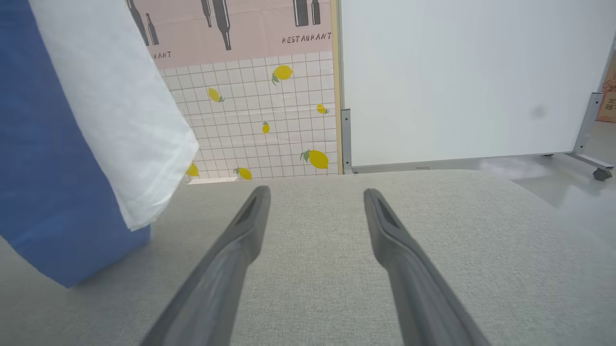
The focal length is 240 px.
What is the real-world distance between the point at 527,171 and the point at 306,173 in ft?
3.499

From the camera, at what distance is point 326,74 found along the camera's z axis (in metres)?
0.874

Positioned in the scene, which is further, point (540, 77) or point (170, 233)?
point (540, 77)

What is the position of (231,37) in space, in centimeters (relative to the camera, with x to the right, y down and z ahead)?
(-27.4, -48.1, 84.1)

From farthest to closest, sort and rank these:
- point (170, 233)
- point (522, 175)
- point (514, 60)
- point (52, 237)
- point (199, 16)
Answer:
1. point (522, 175)
2. point (514, 60)
3. point (199, 16)
4. point (170, 233)
5. point (52, 237)

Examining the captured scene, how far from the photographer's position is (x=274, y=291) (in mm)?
257

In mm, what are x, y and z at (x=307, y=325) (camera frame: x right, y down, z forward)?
(-1, 145, 223)

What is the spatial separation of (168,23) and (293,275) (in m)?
0.981

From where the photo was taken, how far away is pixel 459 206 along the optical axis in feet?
1.209

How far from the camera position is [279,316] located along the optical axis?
9.18 inches

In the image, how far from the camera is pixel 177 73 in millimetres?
898

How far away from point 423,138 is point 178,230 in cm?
105.6

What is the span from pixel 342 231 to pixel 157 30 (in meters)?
0.983

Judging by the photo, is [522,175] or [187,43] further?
[522,175]

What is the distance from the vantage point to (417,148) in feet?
3.647

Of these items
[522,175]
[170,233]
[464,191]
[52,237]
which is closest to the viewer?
[52,237]

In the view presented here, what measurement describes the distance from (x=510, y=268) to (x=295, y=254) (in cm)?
24.6

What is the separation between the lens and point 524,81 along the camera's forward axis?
3.143 feet

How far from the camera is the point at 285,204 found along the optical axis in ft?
1.344

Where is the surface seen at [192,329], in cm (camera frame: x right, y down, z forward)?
(-2.7, 3.7, 5.4)

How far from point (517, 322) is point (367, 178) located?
0.311m

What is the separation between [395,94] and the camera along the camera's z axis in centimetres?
100.8

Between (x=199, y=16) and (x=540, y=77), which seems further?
(x=540, y=77)
